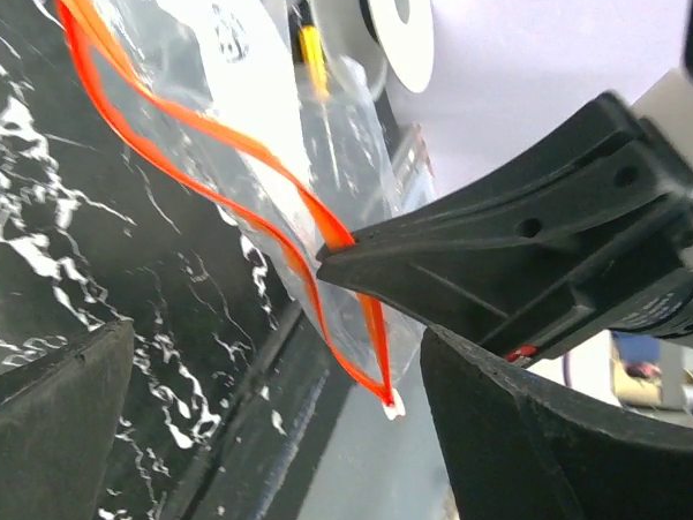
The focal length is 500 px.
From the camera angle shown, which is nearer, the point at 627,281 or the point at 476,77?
the point at 627,281

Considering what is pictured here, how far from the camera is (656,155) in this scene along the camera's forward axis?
0.179 meters

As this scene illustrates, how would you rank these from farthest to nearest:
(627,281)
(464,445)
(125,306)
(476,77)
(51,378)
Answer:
(476,77) > (125,306) > (627,281) > (464,445) > (51,378)

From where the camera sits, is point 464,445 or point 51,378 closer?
point 51,378

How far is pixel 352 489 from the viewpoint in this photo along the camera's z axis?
0.543m

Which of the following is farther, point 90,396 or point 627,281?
point 627,281

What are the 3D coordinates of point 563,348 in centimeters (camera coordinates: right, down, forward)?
(8.7, 3.6, 21.4)

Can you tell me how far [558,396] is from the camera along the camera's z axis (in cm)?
9.4

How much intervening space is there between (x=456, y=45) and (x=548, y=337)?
1.873ft

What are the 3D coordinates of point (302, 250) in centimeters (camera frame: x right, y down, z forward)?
(-1.9, -0.4, 20.6)

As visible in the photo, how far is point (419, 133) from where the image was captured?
0.783 meters

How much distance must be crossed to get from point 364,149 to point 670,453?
1.906 ft

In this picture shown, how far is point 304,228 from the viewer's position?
0.655ft

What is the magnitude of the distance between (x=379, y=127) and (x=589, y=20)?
0.868 ft

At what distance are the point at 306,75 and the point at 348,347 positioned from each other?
333mm

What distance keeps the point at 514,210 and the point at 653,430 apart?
0.128m

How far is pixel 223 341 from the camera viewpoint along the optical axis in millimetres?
370

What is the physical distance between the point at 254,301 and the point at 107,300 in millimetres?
142

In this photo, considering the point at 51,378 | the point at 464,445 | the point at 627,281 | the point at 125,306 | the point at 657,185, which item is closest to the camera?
the point at 51,378

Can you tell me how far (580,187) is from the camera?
0.186 meters

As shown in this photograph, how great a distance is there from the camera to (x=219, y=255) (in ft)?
1.221

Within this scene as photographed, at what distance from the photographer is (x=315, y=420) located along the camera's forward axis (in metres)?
0.482

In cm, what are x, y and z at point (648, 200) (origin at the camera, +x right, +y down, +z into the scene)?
(9.6, -1.9, 17.2)
